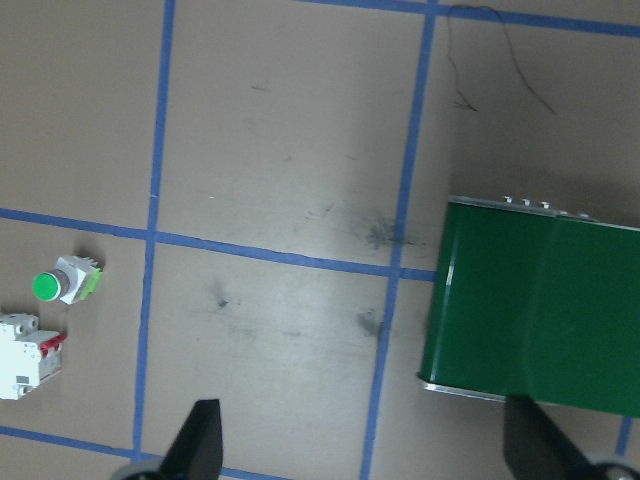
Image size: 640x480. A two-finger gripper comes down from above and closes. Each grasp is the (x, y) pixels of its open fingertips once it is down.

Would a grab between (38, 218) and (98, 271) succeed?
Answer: No

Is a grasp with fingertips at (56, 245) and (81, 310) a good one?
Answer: Yes

